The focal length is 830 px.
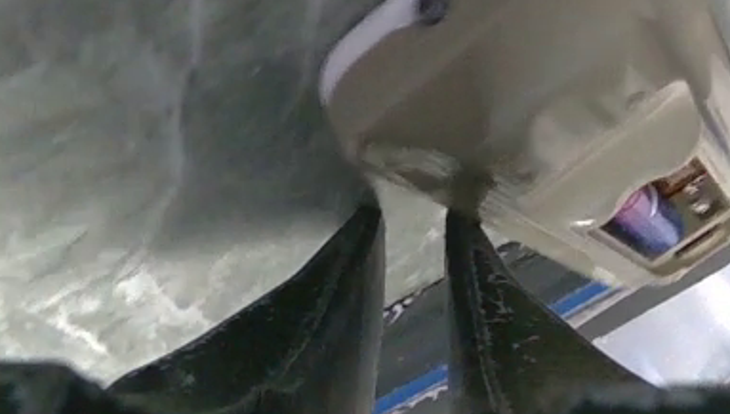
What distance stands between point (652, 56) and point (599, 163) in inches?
0.77

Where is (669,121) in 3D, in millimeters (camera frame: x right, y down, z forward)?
(44, -12, 115)

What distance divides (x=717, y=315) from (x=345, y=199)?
312 millimetres

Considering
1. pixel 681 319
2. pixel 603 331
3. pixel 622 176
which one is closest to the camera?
pixel 622 176

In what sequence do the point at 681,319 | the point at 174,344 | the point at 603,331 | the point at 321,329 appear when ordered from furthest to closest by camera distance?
the point at 681,319
the point at 603,331
the point at 174,344
the point at 321,329

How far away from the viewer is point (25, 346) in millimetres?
138

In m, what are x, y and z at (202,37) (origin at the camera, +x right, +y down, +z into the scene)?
(-0.018, -0.020, 0.096)

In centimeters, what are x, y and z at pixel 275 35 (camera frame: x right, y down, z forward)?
(-1.1, -2.1, 10.0)

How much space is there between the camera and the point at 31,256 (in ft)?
0.389

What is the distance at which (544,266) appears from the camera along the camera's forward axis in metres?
0.215

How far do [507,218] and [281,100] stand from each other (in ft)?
0.128

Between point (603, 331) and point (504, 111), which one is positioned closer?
point (504, 111)

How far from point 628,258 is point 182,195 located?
0.286ft

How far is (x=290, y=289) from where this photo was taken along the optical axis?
106 millimetres

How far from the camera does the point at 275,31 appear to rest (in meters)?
0.100

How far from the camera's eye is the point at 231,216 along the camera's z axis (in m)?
0.131

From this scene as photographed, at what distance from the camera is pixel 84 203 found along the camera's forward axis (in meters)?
0.114

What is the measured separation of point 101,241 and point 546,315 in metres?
0.065

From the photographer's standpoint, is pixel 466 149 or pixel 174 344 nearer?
pixel 466 149

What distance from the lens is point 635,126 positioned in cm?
11.2

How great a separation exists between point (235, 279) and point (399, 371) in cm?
9.4

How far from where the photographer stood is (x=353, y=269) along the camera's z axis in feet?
0.372
